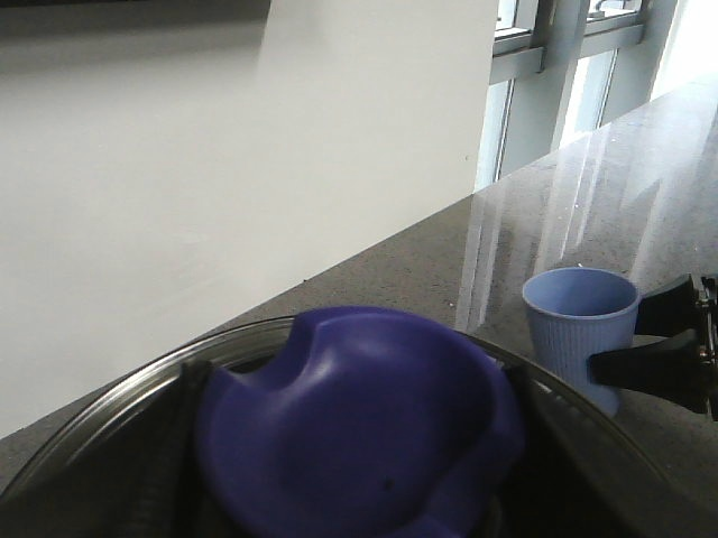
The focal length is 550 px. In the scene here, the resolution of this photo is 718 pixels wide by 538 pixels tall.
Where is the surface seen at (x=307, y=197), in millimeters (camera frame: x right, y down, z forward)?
(-56, -52, 590)

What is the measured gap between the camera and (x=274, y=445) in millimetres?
105

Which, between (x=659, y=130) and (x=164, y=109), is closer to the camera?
(x=164, y=109)

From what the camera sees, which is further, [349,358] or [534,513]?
[349,358]

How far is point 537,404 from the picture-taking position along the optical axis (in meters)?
0.103

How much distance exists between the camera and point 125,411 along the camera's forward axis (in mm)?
191

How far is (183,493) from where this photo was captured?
94mm

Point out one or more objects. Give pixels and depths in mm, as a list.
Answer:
- blue knob (359, 425): 112 mm
- white wall (224, 169): 495 mm

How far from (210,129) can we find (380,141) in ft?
0.779

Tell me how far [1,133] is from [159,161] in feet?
0.370

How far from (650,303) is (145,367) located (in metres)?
0.379

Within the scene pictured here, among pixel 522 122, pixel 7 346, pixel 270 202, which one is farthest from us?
pixel 522 122

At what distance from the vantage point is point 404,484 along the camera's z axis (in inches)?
4.04

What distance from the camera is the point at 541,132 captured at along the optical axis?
5.617ft

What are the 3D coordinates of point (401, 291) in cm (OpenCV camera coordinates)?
(4.6, 5.1, 61.9)

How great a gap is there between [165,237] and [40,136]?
0.128m

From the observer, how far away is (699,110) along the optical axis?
1348mm

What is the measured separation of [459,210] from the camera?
810 mm
